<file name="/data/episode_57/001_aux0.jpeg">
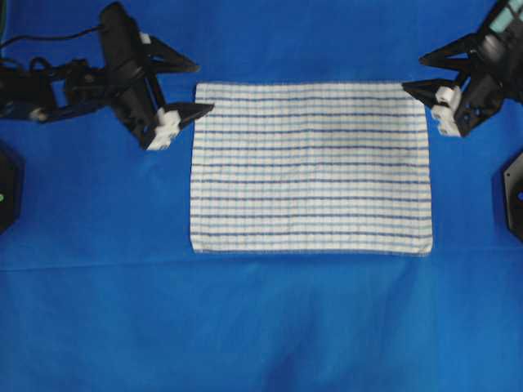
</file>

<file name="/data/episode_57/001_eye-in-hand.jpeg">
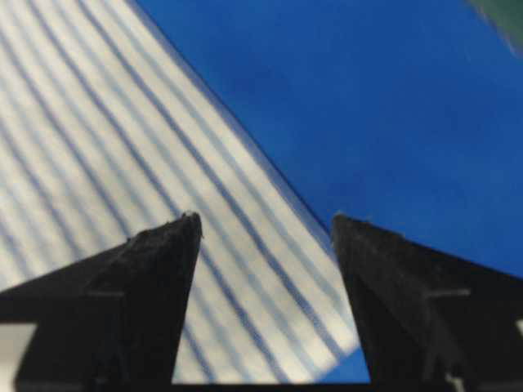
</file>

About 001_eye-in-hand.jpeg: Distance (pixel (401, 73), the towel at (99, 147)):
183 millimeters
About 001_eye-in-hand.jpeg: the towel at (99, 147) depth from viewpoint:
306 millimeters
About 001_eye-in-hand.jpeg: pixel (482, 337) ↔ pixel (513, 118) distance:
259 millimeters
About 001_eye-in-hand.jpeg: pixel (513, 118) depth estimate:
300 millimeters
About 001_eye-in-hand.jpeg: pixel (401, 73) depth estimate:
316 millimeters
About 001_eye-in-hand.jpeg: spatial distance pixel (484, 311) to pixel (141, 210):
231 millimeters
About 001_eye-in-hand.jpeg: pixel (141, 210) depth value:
290 millimeters
